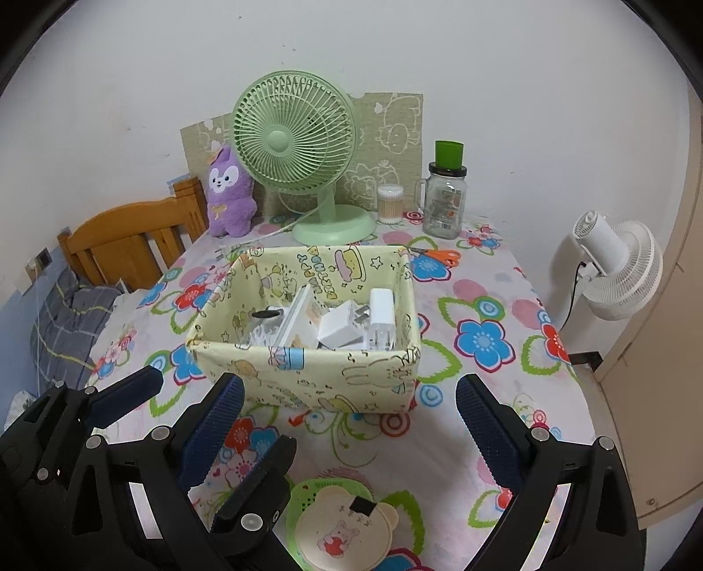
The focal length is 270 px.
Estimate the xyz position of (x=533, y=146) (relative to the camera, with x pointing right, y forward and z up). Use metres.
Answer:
(0.438, 0.455, 0.369)

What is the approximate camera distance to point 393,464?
206mm

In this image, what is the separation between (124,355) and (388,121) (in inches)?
26.26

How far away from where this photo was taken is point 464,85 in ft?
1.316

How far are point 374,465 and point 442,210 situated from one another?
0.423 metres

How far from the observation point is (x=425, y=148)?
515 mm

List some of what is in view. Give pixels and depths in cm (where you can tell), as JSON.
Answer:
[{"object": "white fan", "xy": [620, 272]}, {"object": "white flat box", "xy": [292, 321], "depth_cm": 27.0}, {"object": "pale yellow cartoon-print storage box", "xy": [308, 374], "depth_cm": 19.8}, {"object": "wooden chair", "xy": [128, 237], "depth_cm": 67.5}, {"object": "green desk fan", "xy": [303, 145], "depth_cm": 33.6}]

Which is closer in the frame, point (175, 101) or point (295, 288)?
point (295, 288)

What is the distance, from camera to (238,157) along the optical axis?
0.399 m

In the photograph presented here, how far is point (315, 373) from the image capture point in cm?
19.6

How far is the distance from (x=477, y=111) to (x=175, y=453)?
0.680 metres

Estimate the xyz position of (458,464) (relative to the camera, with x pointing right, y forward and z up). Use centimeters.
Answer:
(9.8, 19.7, -14.7)

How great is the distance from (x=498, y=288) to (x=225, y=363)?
381 mm

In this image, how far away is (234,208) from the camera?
53.0 centimetres

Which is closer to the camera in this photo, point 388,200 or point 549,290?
point 388,200

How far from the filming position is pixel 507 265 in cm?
41.9

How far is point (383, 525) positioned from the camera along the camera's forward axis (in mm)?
151

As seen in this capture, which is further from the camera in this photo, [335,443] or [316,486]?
[335,443]
